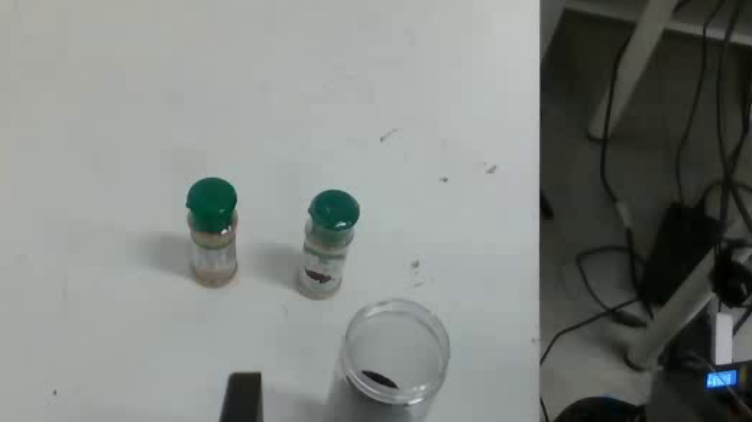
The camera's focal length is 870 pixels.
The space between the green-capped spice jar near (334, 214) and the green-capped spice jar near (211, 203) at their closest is 0.049 metres.
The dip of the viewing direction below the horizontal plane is 53 deg.
